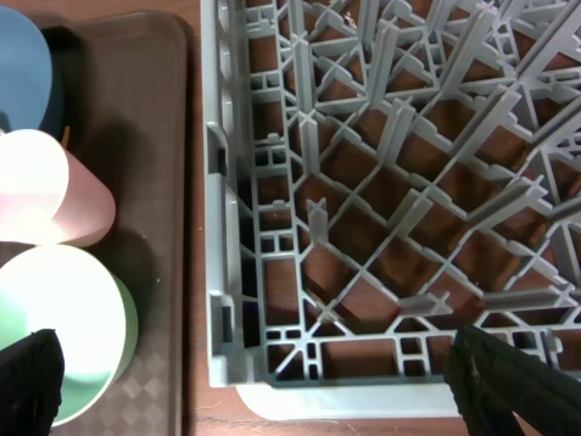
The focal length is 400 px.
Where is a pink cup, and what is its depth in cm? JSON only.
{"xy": [39, 202], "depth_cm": 29.1}
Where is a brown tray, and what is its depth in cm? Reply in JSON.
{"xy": [121, 54], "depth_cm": 37.3}
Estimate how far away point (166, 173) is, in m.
0.332
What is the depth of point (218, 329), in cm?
20.3
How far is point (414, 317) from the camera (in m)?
0.257
